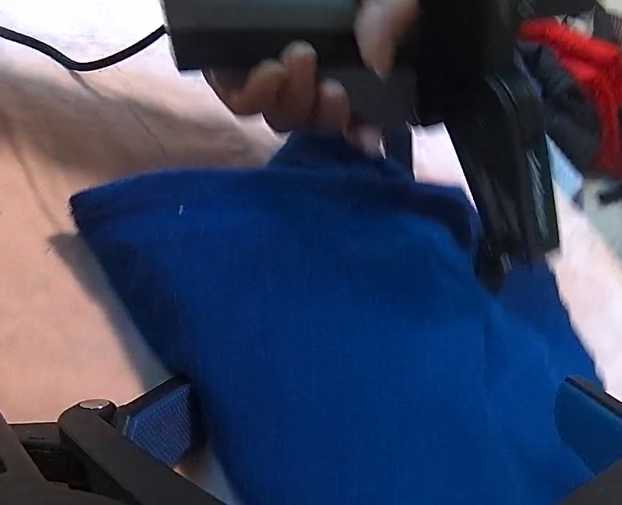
In three-dimensional space, how far apart are point 24,378 and point 150,61? Answer: roughly 22.4 cm
I'm trying to figure out if point 150,61 or point 37,252 is closer to the camera. Which? Answer: Going with point 37,252.
how far away is point 35,24 from point 53,390 Answer: ~21.8 cm
